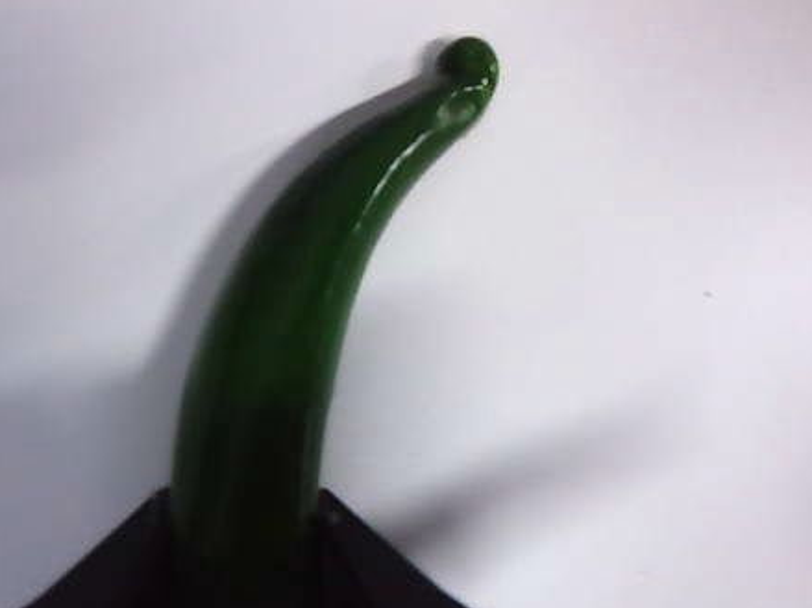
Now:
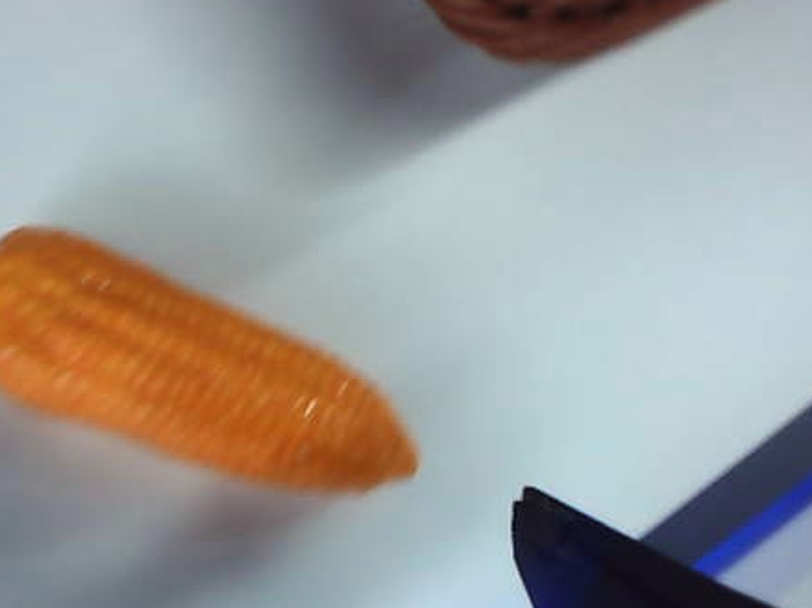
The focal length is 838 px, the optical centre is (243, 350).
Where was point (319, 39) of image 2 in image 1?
out of view
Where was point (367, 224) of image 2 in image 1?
out of view
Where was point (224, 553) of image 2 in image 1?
out of view
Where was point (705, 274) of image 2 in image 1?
out of view
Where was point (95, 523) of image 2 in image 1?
out of view
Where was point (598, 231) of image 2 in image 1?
out of view
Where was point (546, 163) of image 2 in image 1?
out of view
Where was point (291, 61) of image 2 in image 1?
out of view
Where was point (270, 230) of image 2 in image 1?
out of view
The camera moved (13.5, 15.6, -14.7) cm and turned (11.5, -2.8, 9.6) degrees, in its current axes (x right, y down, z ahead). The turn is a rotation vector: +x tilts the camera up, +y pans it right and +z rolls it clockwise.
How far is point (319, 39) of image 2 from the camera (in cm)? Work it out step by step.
Same point in image 1: out of view, so can't triangulate
Depth by eye ≈ 28.8 cm
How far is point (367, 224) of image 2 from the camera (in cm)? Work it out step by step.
Same point in image 1: out of view, so can't triangulate
Depth by eye ≈ 27.7 cm
